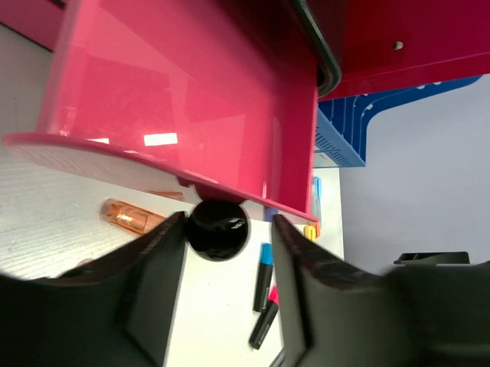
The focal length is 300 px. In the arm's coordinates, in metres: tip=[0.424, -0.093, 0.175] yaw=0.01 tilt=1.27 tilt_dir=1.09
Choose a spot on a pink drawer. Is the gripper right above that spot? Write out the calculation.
Pink drawer: at (184, 99)
Where the gripper would land: (70, 219)
Gap right in the picture ≈ -0.005 m, ignoring height (the point only appears right of the landing spot because of the viewpoint)
Gap up in the picture ≈ 0.067 m
Picture right, in the arm's axes = (cos(yaw), sin(yaw)) = (cos(0.01), sin(0.01)) = (1.000, 0.010)
Picture up, in the arm's axes = (-sin(yaw), cos(yaw)) = (-0.010, 1.000)
Move = gap right × picture right + gap up × picture up = -0.005 × (1.000, 0.010) + 0.067 × (-0.010, 1.000) = (-0.006, 0.067) m
Goal = tip + move = (0.424, -0.093) + (-0.006, 0.067) = (0.418, -0.026) m
Length of the move = √((-0.006)² + 0.067²) = 0.067 m
Lined up (within 0.02 m)? 0.067 ≥ 0.02, so no
